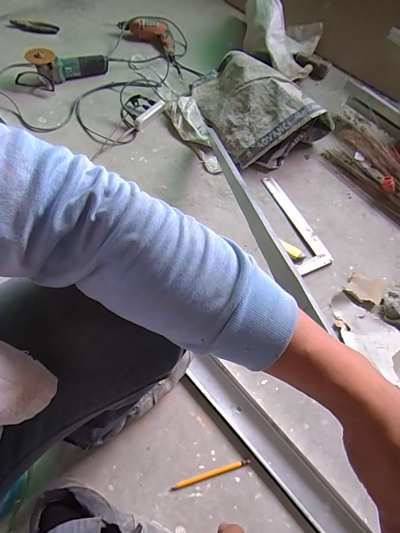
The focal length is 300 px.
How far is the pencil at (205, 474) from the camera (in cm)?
60.4
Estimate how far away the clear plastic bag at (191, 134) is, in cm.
108.7
